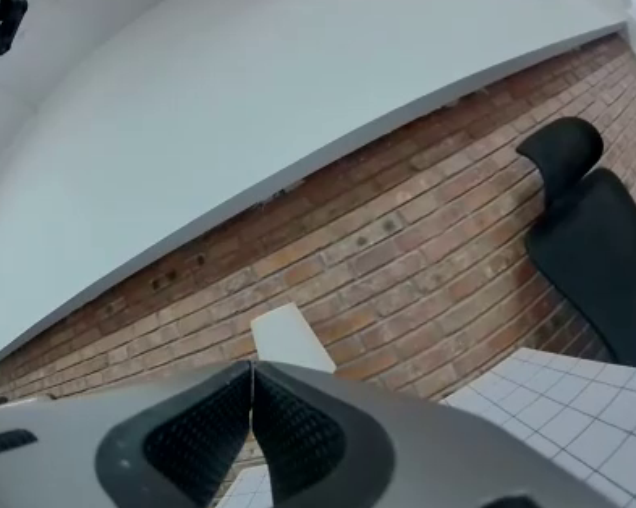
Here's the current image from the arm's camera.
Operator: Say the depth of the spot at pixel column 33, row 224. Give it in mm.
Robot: 668mm or so.
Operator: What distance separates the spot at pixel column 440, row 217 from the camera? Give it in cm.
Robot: Its depth is about 68.0cm.
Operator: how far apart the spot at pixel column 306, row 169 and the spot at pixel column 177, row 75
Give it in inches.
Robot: 27.3in
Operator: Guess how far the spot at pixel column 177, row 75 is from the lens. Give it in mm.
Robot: 721mm, roughly.
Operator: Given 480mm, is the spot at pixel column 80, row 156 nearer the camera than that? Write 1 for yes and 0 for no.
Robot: 0
